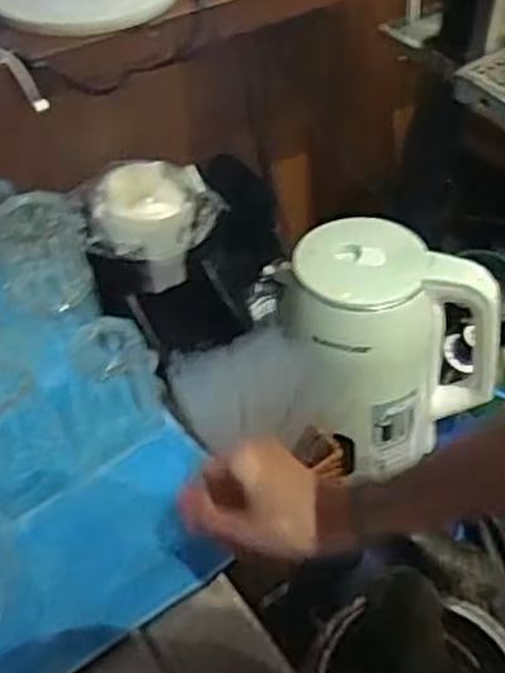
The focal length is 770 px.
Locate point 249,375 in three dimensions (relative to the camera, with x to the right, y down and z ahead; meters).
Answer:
(-0.003, 0.035, 0.732)

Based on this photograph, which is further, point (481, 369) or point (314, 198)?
point (314, 198)

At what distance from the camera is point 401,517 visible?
49.3 cm

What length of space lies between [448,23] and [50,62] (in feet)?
1.337

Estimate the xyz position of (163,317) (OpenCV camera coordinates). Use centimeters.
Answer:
(-10.5, -2.4, 91.3)

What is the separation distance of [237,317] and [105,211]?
213mm

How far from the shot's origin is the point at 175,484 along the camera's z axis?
2.300 feet

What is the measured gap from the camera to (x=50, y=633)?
0.597 meters

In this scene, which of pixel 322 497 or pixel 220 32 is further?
pixel 220 32

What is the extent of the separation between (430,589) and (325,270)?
390mm

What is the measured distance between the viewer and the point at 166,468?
709mm

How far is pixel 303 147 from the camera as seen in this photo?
0.999 m

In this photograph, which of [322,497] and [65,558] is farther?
[65,558]

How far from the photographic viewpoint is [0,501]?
666 millimetres

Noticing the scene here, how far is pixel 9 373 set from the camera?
0.648 m

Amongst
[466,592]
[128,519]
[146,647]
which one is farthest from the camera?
[466,592]

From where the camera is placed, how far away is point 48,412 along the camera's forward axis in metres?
0.674

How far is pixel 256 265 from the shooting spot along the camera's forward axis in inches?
38.00

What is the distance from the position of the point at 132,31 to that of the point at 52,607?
450 millimetres

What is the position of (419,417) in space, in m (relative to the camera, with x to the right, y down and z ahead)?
(0.179, 0.085, 0.835)

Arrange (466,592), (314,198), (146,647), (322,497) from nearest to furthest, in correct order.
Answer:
(322,497) < (146,647) < (466,592) < (314,198)

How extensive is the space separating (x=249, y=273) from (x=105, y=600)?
1.490ft

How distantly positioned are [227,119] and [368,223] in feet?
0.878
